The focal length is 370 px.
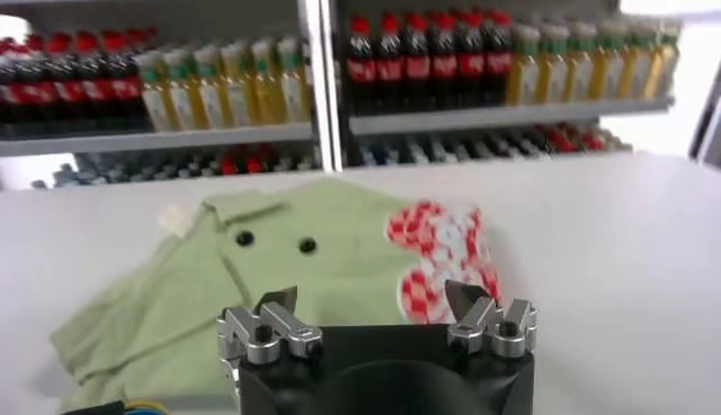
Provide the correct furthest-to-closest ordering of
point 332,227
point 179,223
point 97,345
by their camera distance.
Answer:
point 179,223 > point 332,227 > point 97,345

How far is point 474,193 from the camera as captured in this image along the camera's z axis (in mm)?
424

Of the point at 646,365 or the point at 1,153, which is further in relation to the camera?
the point at 1,153

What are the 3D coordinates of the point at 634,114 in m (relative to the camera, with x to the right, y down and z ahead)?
(0.735, -0.265, 1.007)

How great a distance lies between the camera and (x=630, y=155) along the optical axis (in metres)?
0.494

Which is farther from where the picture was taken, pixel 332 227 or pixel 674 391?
pixel 332 227

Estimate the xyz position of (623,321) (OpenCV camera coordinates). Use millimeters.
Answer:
(174, 74, 249)

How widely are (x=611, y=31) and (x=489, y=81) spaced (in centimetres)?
31.9

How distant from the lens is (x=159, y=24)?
1.186 meters

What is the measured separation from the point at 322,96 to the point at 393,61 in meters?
0.227

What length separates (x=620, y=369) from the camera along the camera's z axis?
8.58 inches

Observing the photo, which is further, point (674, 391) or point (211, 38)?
point (211, 38)

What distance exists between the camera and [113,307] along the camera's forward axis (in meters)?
0.255

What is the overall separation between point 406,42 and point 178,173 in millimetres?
794

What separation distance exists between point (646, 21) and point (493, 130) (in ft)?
1.554

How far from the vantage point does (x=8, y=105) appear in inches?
38.24

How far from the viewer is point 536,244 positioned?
33.1 centimetres

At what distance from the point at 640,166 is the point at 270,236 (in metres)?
0.458

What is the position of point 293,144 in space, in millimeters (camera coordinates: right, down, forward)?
(-239, -224, 1249)

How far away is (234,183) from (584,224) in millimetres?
404

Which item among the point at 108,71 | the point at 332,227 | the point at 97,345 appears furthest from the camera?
the point at 108,71

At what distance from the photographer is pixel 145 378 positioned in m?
0.217

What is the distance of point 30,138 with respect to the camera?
1001 millimetres
